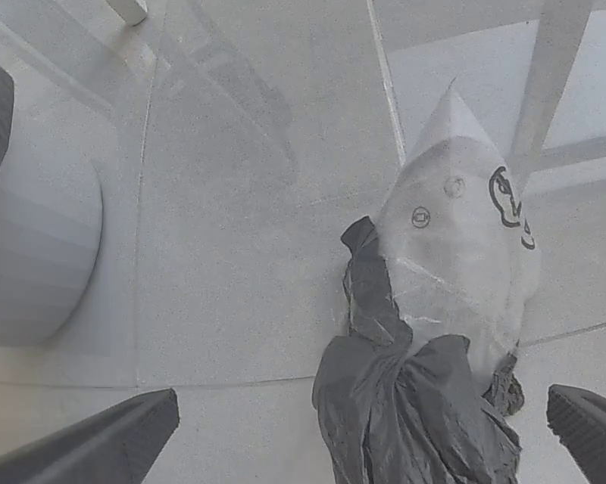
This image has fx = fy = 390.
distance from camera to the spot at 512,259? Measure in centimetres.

Around 13.7 centimetres.

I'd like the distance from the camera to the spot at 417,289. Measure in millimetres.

Roughly 141 millimetres from the viewpoint.

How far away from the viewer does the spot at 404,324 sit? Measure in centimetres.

I'd say 13.9 centimetres.

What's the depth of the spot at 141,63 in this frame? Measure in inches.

It's about 13.9 inches away.

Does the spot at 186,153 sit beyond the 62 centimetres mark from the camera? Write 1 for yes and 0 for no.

0

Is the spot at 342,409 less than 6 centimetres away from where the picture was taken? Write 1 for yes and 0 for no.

0

